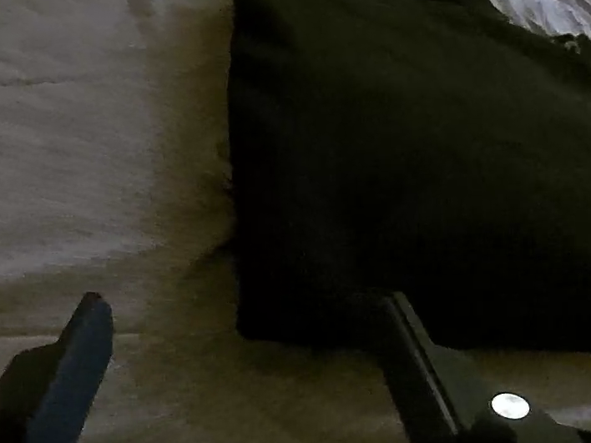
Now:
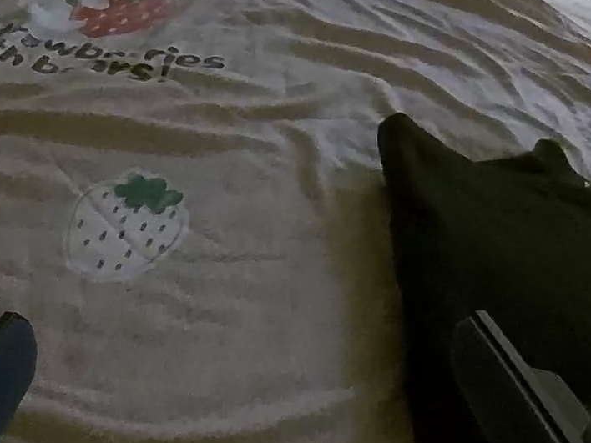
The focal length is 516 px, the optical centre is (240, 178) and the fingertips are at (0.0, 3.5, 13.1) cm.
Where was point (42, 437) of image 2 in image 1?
out of view
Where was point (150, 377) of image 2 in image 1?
out of view
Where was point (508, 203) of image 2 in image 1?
[409, 30]
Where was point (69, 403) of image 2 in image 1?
out of view
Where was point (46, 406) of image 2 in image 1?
out of view
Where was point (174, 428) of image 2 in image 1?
out of view
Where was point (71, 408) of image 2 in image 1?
out of view
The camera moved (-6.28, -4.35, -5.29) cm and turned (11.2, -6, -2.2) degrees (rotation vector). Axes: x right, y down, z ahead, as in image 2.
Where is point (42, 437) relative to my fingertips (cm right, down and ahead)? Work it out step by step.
In image 1: out of view, so can't triangulate
Depth ≈ 16.6 cm
Right of the camera ≈ -7.4 cm
Down from the camera ≈ 9.8 cm
From the fingertips = (right, down, depth) − fingertips = (-7.4, 9.8, 16.6) − (0.0, 3.5, 13.1) = (-7.4, 6.3, 3.5) cm
Between the fingers? no
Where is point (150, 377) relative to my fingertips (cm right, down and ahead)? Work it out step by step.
In image 1: out of view, so can't triangulate
Depth ≈ 20.0 cm
Right of the camera ≈ -3.7 cm
Down from the camera ≈ 8.3 cm
From the fingertips = (right, down, depth) − fingertips = (-3.7, 8.3, 20.0) − (0.0, 3.5, 13.1) = (-3.7, 4.8, 6.9) cm
Between the fingers? no
